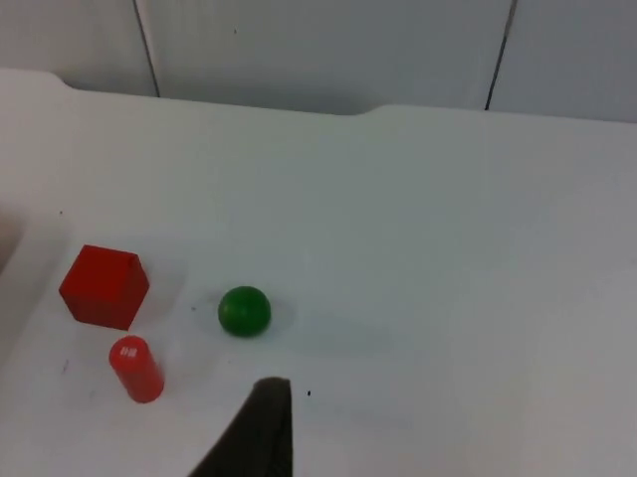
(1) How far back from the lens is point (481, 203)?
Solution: I'd estimate 627 mm.
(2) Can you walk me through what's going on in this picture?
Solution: A few simple colored shapes sit on a pale, mostly empty surface: a red block, a small red cylinder and a green ball. Grey panels stand along the back, and a dark shape pokes in from the bottom edge.
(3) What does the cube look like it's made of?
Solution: It looks like it could be plastic or painted wood, though the photo doesn't settle it.
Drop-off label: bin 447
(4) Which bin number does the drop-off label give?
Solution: Bin 447
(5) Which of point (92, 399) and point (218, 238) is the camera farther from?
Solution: I'd go with point (218, 238).
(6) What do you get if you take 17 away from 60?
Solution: 43
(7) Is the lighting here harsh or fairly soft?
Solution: The lighting looks fairly soft, with only faint shadows around the objects.
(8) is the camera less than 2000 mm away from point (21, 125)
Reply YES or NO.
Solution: YES.
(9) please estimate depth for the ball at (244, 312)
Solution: The depth is 500 mm.
